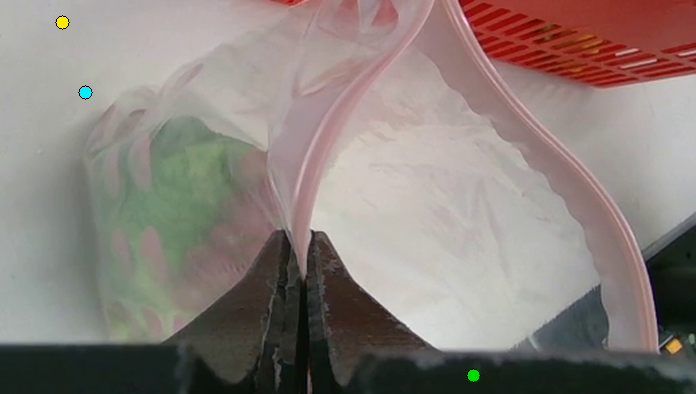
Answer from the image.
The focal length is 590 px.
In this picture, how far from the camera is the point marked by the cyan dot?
about 39.2 cm
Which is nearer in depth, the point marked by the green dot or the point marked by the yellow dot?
the point marked by the green dot
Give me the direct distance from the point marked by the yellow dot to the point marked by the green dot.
about 43.2 cm
